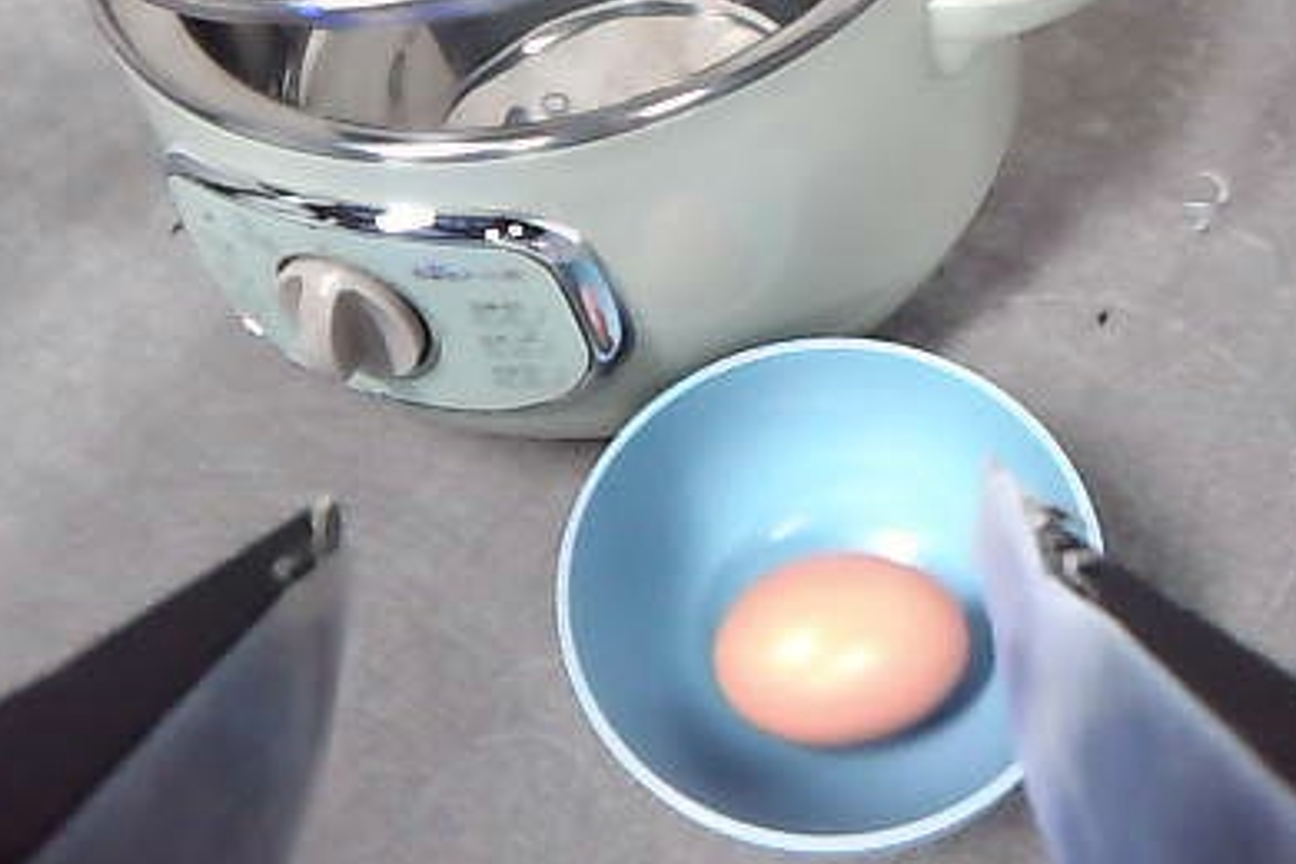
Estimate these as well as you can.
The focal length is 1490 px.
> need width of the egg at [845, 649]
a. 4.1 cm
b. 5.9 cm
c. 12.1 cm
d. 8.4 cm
b
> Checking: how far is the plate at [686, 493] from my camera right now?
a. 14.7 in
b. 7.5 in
a
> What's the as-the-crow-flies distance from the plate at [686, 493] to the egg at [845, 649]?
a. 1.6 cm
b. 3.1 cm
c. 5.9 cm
c
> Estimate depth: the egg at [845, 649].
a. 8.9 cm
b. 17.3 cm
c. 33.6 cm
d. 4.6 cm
c
